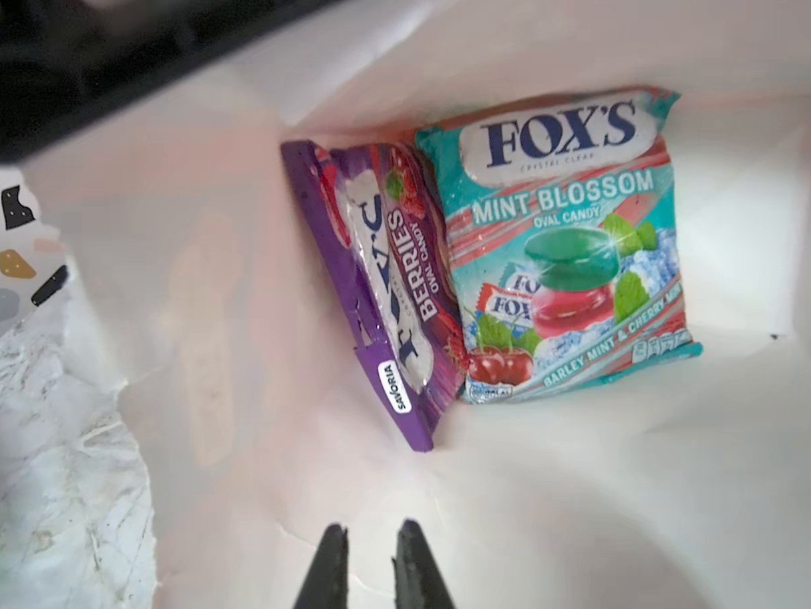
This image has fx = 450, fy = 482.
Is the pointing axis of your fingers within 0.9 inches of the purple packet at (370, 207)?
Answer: No
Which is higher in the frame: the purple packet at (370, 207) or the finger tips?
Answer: The purple packet at (370, 207)
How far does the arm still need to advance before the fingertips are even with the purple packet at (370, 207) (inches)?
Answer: 4 inches
